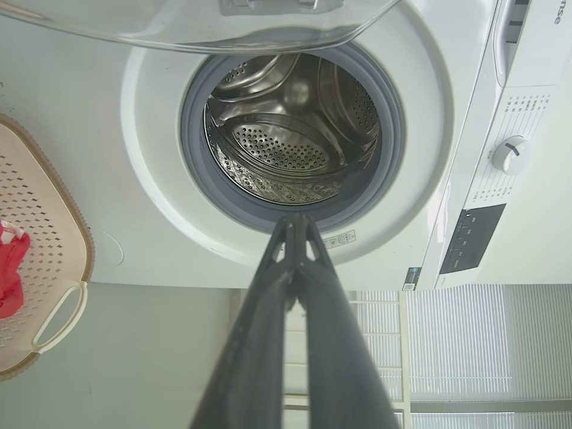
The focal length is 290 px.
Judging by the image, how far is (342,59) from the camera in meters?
0.376

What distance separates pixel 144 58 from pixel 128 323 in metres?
0.729

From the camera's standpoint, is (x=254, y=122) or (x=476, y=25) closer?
(x=476, y=25)

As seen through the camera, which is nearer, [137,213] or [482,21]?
[482,21]

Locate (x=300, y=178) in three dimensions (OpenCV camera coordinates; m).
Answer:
(0.024, -0.065, 0.524)

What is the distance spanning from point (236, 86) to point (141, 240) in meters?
0.342

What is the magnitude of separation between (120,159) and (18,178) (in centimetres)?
13.5

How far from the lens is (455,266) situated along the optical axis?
1.842ft

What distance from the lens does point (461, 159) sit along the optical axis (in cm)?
42.8

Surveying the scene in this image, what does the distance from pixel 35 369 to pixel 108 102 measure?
523 millimetres

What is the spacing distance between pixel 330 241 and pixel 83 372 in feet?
2.104

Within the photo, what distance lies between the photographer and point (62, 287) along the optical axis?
0.477 m

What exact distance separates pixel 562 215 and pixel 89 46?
813mm

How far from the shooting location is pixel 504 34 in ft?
1.082

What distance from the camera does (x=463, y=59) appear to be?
1.145ft

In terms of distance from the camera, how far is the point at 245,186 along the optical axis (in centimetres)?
54.8

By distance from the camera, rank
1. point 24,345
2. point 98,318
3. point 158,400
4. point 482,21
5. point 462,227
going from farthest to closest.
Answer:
point 158,400 > point 98,318 > point 462,227 > point 24,345 > point 482,21

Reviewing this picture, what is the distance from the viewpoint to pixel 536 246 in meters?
0.555

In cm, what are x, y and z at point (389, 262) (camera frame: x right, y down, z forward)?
(19.6, 9.2, 55.2)

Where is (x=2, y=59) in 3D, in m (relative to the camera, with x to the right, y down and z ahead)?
(-0.398, -0.217, 0.399)

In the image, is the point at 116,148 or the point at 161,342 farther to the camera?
the point at 161,342

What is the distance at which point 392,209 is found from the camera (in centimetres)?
50.0

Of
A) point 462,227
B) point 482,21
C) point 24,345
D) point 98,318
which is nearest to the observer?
point 482,21
